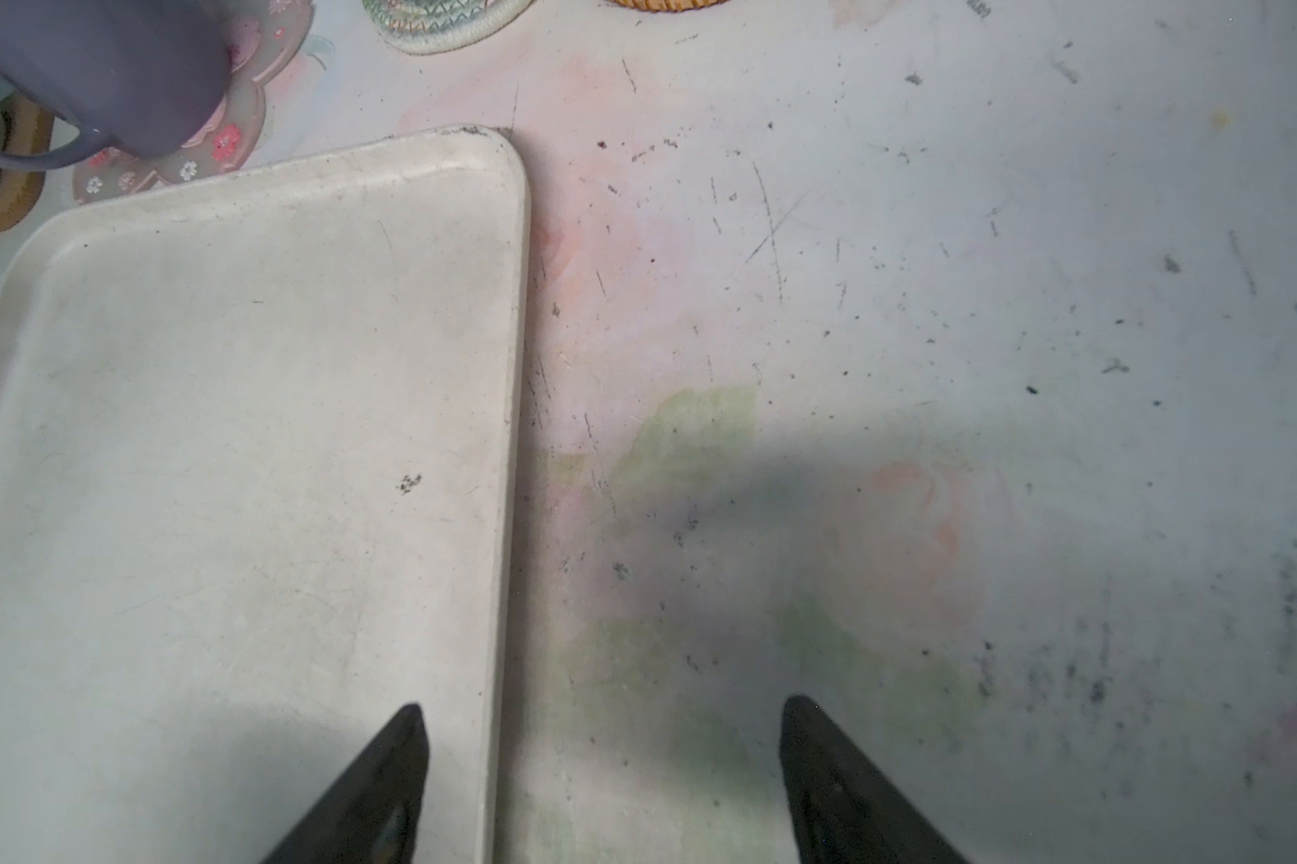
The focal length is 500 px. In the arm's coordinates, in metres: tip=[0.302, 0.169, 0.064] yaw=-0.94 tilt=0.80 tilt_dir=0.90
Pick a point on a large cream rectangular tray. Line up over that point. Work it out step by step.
Large cream rectangular tray: pixel (222, 439)
Where the gripper would land: (641, 685)
Offset right in the picture ≈ -0.165 m
Offset up in the picture ≈ 0.080 m
Picture right, in the arm's axes = (cos(yaw), sin(yaw)) = (cos(-0.94), sin(-0.94)) = (0.590, -0.808)
Picture up, in the arm's axes = (-sin(yaw), cos(yaw)) = (0.808, 0.590)
Move = offset right × picture right + offset up × picture up = -0.165 × (0.590, -0.808) + 0.080 × (0.808, 0.590) = (-0.033, 0.181) m
Target = tip + move = (0.302, 0.169) + (-0.033, 0.181) = (0.269, 0.350) m
Distance to move = √((-0.033)² + 0.181²) = 0.184 m
Lined up already (within 0.02 m)? 0.184 ≥ 0.02, so no
